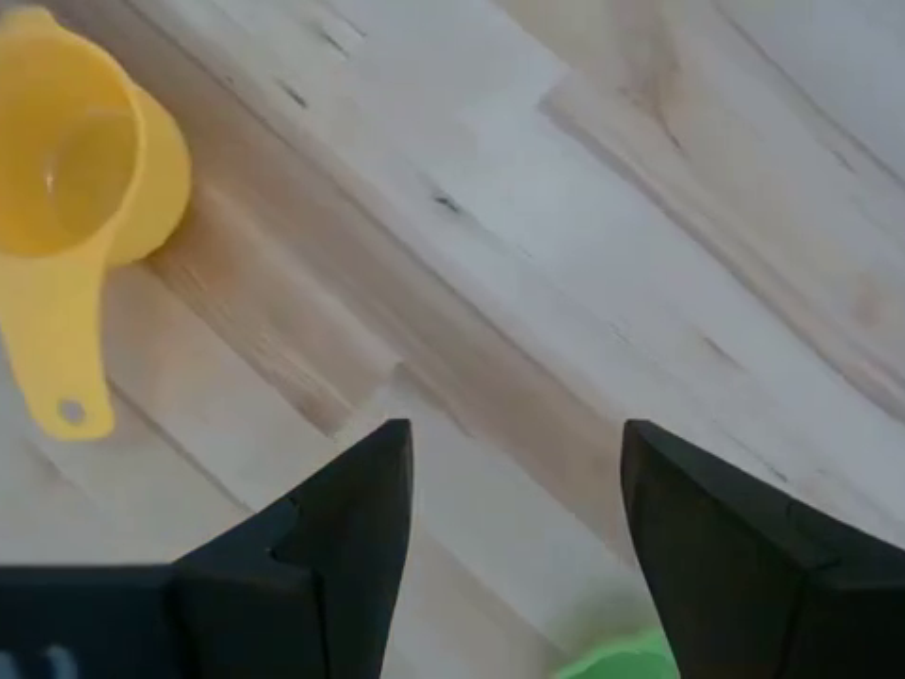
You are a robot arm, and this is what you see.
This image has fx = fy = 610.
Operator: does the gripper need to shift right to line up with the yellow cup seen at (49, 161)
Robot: no
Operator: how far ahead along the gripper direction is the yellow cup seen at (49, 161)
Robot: 166 mm
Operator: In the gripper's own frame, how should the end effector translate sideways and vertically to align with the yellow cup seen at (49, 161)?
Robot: 181 mm left, 39 mm up
